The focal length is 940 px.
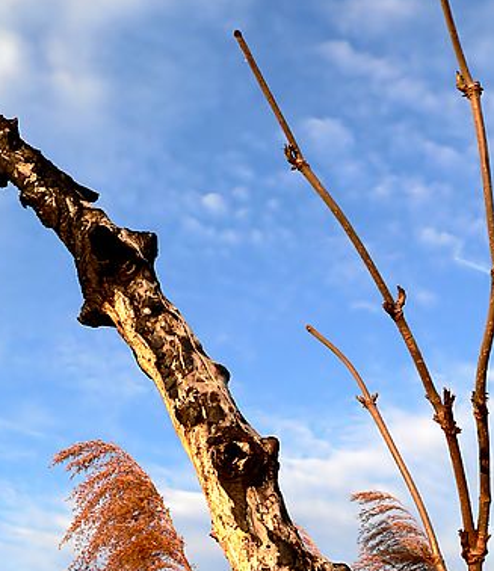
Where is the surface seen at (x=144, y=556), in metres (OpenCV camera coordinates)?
(-0.58, 1.53, 5.25)

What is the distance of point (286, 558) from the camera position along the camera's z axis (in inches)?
87.5

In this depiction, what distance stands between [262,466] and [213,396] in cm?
25

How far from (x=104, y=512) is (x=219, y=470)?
3.19m

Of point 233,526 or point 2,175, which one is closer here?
point 233,526

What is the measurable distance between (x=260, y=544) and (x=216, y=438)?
297 mm

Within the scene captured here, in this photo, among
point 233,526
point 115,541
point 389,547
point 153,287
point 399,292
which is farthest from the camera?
point 389,547

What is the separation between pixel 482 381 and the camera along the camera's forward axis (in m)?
0.91

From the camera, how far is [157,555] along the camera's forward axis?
5.25m

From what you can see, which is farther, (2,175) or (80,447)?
(80,447)

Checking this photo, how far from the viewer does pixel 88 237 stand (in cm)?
275

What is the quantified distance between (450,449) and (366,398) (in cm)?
21

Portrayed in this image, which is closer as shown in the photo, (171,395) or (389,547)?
(171,395)

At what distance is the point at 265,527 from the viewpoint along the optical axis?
2.27 metres

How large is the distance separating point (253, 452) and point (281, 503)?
0.15 meters

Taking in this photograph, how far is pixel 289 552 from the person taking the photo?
7.34 feet

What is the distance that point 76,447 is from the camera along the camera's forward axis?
18.8 feet

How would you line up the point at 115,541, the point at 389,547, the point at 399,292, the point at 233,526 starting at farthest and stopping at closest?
the point at 389,547 → the point at 115,541 → the point at 233,526 → the point at 399,292

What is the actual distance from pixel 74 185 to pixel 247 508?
48.5 inches

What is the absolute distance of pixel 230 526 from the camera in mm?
2295

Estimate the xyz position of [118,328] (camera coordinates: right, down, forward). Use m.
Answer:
(-0.37, 0.13, 2.74)

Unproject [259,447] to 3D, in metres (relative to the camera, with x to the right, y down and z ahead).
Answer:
(0.03, 0.41, 2.37)

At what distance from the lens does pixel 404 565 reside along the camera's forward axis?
6260 mm
